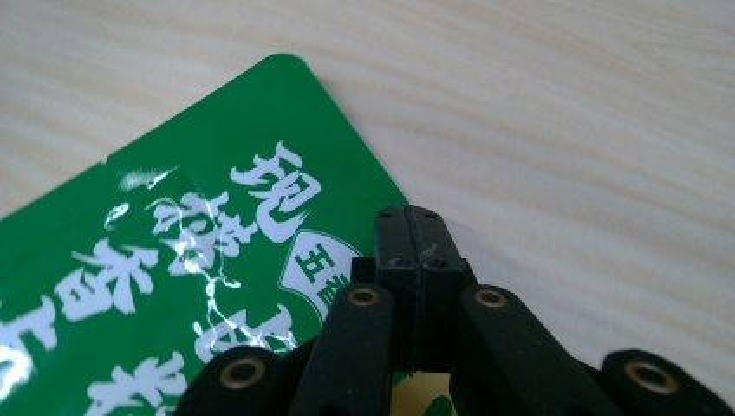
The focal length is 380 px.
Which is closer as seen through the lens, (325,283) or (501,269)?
(325,283)

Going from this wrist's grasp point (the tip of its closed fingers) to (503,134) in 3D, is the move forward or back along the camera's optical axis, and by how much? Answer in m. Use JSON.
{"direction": "forward", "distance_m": 0.020}

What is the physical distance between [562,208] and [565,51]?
6.7 centimetres

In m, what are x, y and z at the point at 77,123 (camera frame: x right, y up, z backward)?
(-0.102, 0.030, -0.132)

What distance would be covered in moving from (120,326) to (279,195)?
0.160ft

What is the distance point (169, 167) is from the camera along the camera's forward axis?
0.10 m

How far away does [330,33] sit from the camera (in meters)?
0.15

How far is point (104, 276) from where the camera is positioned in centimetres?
9.2

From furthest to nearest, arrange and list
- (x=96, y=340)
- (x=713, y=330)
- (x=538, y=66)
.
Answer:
(x=538, y=66), (x=713, y=330), (x=96, y=340)

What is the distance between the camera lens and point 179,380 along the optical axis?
0.09 m

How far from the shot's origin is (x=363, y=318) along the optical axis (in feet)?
0.22

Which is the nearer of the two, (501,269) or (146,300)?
(146,300)

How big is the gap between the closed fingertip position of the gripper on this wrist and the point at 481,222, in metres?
0.03

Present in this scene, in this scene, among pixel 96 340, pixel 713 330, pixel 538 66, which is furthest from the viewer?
pixel 538 66

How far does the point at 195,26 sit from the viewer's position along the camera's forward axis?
0.15 meters

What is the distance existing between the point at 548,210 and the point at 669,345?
50mm

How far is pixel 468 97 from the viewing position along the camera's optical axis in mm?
138

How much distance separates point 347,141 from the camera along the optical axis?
11.1cm

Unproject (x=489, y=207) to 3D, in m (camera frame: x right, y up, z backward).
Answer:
(0.041, 0.001, -0.123)

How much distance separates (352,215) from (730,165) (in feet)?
0.44

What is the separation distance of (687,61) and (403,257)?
0.15 meters

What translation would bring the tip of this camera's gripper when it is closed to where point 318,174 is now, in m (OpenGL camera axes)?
(-0.022, 0.018, 0.008)

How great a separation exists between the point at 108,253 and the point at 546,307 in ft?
0.40

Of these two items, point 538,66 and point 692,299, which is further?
point 538,66

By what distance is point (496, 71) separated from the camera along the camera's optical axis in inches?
5.60

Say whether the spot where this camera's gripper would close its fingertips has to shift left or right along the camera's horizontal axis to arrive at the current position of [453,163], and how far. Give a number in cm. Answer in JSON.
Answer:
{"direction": "right", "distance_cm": 2.1}

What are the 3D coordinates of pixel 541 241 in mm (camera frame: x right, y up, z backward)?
(56, -10, -119)
